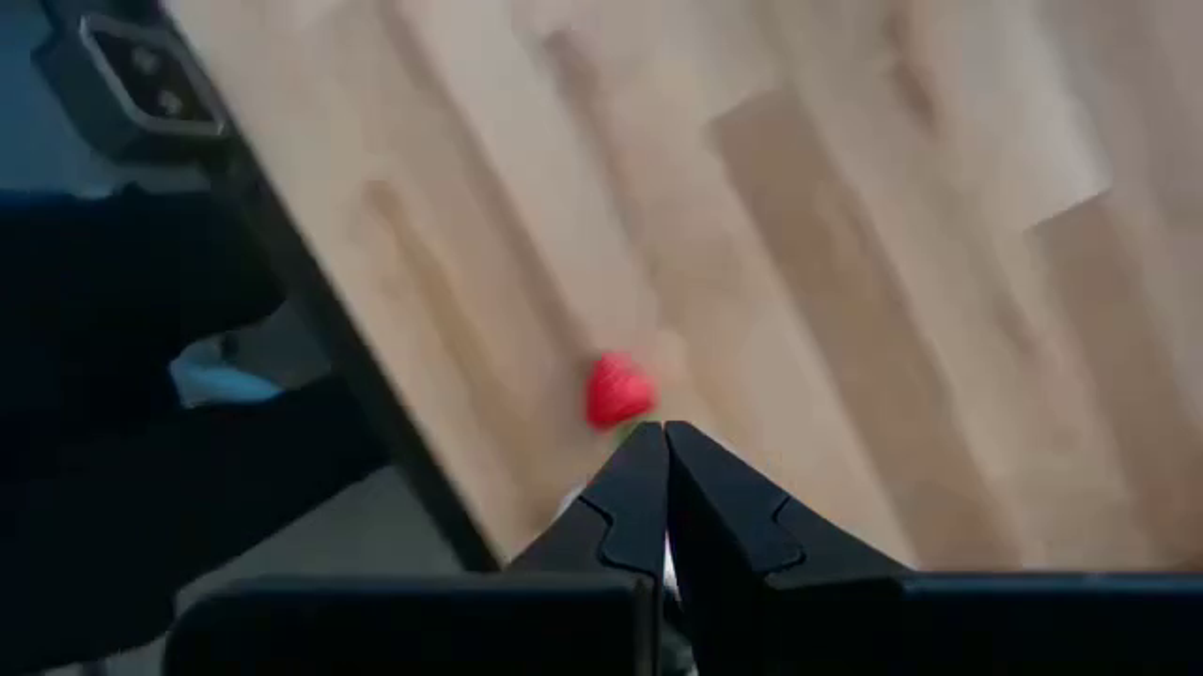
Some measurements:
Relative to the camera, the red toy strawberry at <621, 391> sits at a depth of 26 cm.
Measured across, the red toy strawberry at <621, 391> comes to 3 cm.
